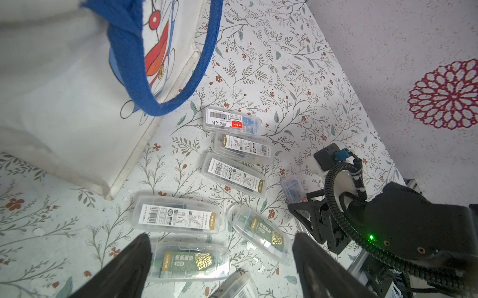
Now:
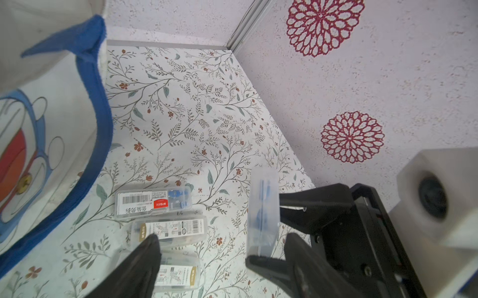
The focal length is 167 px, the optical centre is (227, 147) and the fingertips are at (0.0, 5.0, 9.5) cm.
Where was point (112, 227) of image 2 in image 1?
[201, 134]
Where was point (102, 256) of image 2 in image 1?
[195, 151]
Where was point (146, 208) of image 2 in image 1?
[226, 124]
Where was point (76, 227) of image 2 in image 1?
[179, 127]
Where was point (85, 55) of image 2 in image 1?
out of view
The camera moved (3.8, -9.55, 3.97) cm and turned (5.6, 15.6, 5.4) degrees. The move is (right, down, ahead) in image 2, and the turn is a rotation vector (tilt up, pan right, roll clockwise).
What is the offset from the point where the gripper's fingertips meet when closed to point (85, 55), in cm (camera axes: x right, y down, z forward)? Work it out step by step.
Same point in image 1: out of view, so can't triangulate
Depth by eye ~ 11.1 cm
Right of the camera ~ -9.5 cm
Down from the camera ~ -5.8 cm
From the fingertips = (right, down, depth) - fingertips = (-9.5, -5.8, 11.1) - (0.0, 5.0, 9.5) = (-9.5, -10.8, 1.6) cm
Between the fingers? no
